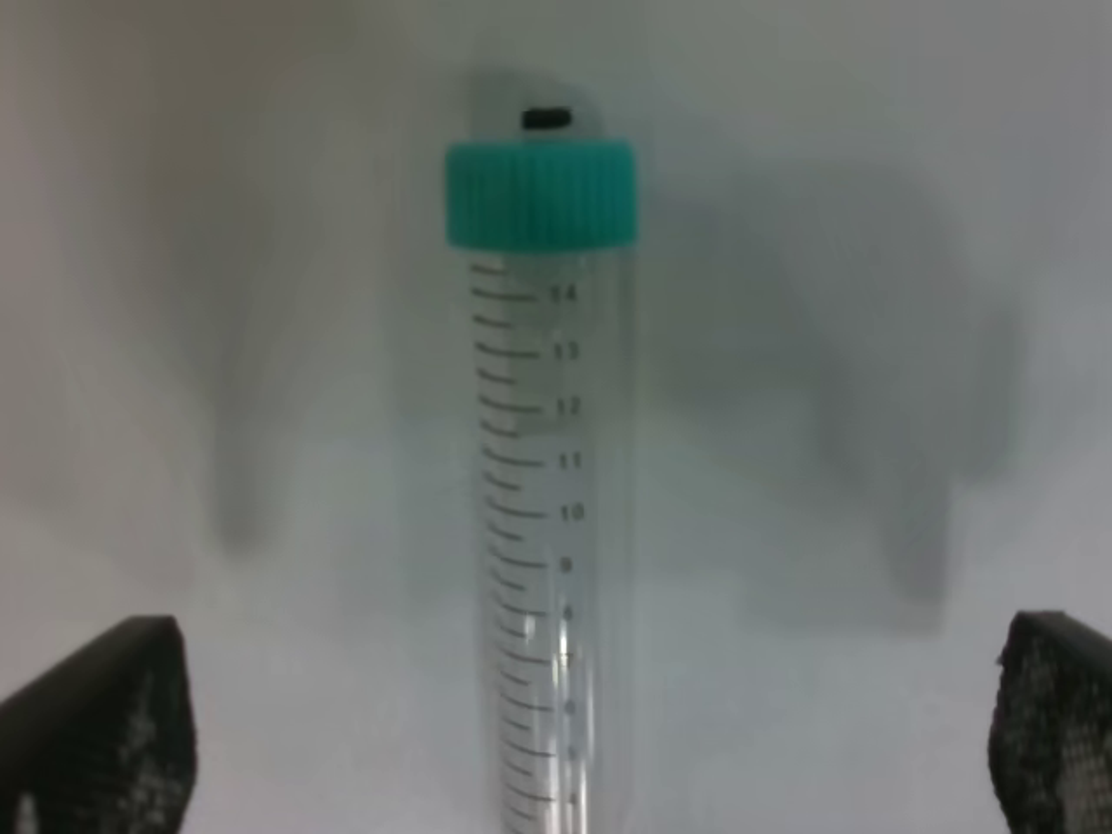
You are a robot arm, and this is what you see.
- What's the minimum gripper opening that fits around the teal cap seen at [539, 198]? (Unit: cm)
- approximately 1.1 cm
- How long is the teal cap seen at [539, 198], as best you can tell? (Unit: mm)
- approximately 21 mm
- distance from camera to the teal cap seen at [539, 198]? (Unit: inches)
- approximately 4.4 in
